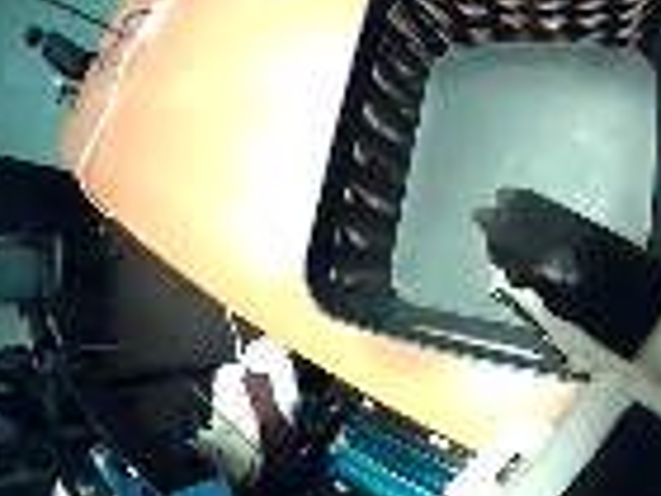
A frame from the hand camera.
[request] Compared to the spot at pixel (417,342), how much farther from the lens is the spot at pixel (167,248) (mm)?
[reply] 500 millimetres.
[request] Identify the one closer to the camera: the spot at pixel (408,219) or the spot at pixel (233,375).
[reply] The spot at pixel (408,219).
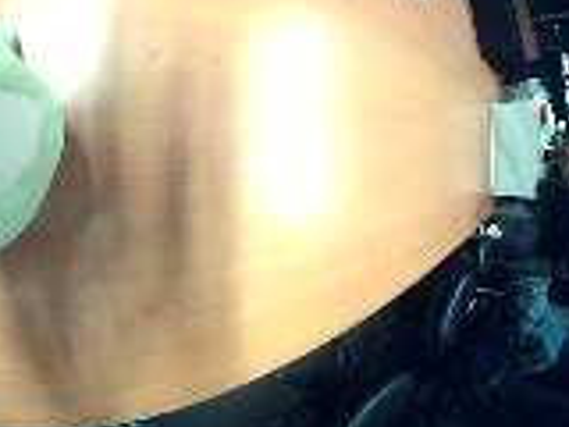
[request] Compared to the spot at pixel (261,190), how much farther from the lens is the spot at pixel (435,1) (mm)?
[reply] 213 millimetres.
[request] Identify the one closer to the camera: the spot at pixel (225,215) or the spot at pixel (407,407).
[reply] The spot at pixel (225,215).
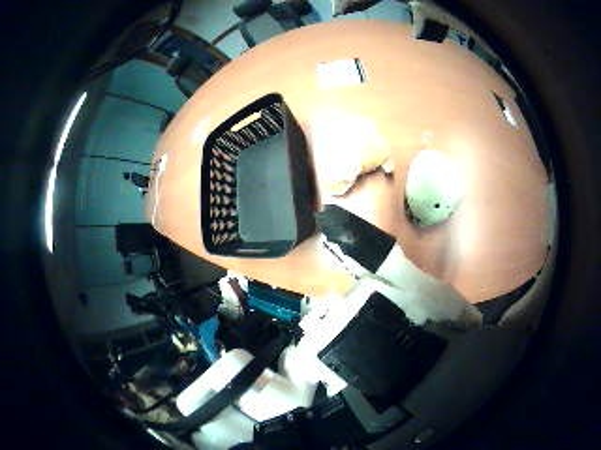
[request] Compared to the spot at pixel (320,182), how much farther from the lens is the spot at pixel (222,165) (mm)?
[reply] 71 millimetres.
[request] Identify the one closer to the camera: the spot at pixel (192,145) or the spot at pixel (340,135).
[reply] The spot at pixel (340,135).
